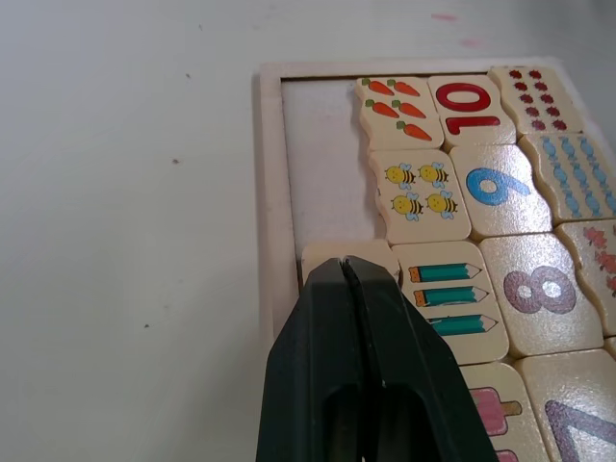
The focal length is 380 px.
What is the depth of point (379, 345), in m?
0.063
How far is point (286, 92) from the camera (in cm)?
14.5
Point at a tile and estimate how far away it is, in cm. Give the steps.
Position in the image: (549, 315)
Endpoints: (525, 235), (559, 351)
Size in pixels = √((559 − 525)² + (351 − 235)²) = 121 px
Physical size ≈ 3.5 cm
Distance = focal length × physical size / size in pixels = 380 × 3.5 / 121 = 11.0 cm
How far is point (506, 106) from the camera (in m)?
0.143
